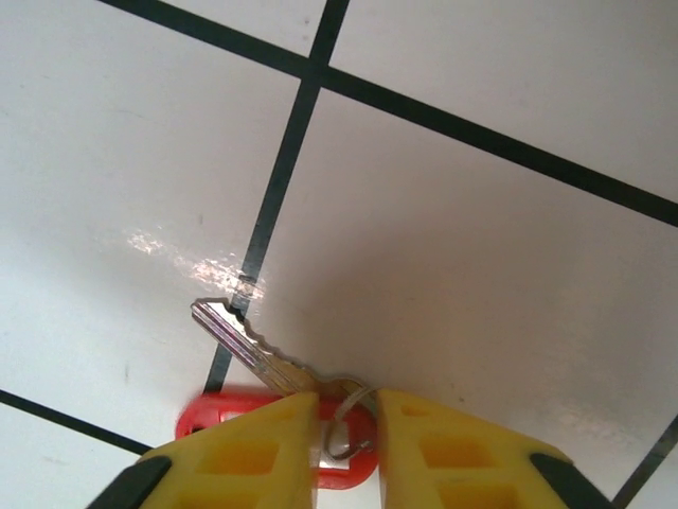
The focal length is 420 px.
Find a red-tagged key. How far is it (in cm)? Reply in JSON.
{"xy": [208, 410], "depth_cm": 9.9}
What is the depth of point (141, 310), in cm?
9.6
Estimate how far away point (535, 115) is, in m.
0.076
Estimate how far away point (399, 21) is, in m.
0.074
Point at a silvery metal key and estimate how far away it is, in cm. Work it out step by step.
Position in the image: (288, 376)
Edge pixels: (192, 308), (334, 397)
Apparent size = sqrt((334 - 192)^2 + (397 - 308)^2) = 168 px
True size: about 3.8 cm
Distance from the camera = focal length * true size / apparent size = 420 * 3.8 / 168 = 9.5 cm
